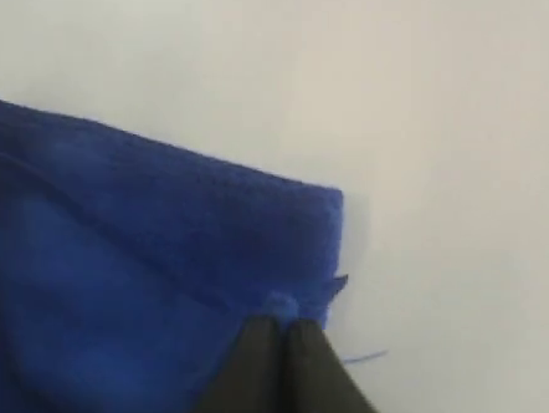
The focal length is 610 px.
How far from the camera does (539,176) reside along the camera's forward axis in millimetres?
146

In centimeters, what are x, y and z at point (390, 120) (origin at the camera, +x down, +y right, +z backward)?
(-2.3, 3.1, -16.1)

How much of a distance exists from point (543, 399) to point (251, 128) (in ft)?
0.335

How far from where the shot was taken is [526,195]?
147mm

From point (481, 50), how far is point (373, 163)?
0.039 meters

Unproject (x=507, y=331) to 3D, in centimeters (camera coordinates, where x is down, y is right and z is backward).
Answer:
(3.0, 5.6, -14.7)

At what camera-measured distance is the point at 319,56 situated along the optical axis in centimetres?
17.0

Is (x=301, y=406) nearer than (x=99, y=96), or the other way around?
(x=301, y=406)

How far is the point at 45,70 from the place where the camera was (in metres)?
0.208

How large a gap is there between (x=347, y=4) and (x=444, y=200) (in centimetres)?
6.0

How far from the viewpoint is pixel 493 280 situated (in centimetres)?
14.9

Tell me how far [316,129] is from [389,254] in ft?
0.130

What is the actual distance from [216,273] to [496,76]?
87mm

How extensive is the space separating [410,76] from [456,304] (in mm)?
59

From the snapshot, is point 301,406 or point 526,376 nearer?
point 301,406

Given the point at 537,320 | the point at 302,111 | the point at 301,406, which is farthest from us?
the point at 302,111

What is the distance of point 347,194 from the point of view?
16.4 centimetres

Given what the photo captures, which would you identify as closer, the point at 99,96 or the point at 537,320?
the point at 537,320

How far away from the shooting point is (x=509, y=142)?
14.9 centimetres

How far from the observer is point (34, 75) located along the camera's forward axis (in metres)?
0.209

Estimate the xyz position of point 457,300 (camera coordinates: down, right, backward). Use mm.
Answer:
(23, 45, -152)

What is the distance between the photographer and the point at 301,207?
159 mm

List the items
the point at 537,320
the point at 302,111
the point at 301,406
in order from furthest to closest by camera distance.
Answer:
the point at 302,111 → the point at 537,320 → the point at 301,406
